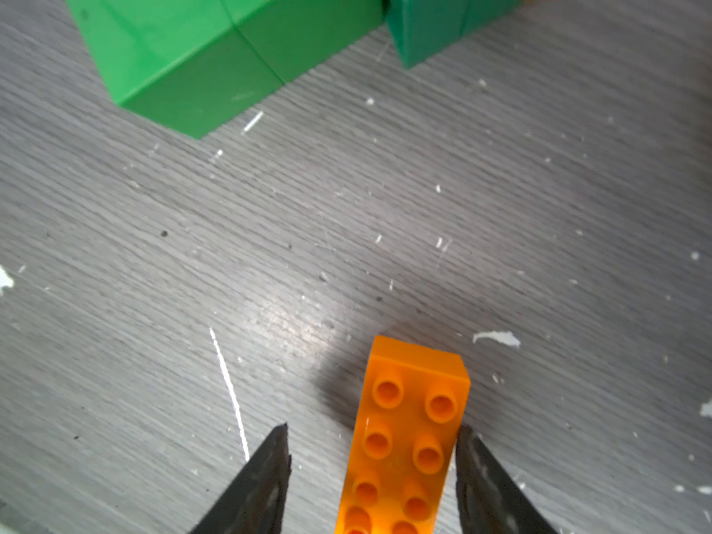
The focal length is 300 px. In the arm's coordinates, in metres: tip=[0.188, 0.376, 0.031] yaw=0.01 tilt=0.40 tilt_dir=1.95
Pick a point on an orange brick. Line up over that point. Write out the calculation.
Orange brick: at (409, 439)
Where the gripper would land: (379, 440)
Error right in the image ≈ 0.010 m
Error up in the image ≈ 0.009 m
Image right, in the arm's axes = (cos(yaw), sin(yaw)) = (cos(0.01), sin(0.01)) = (1.000, 0.010)
Image up, in the arm's axes = (-sin(yaw), cos(yaw)) = (-0.010, 1.000)
Move = error right × image right + error up × image up = 0.010 × (1.000, 0.010) + 0.009 × (-0.010, 1.000) = (0.010, 0.009) m
Target = tip + move = (0.188, 0.376) + (0.010, 0.009) = (0.198, 0.385) m
Distance to move = √(0.010² + 0.009²) = 0.013 m
Lined up to begin with (within 0.02 m)? 0.013 < 0.02, so yes
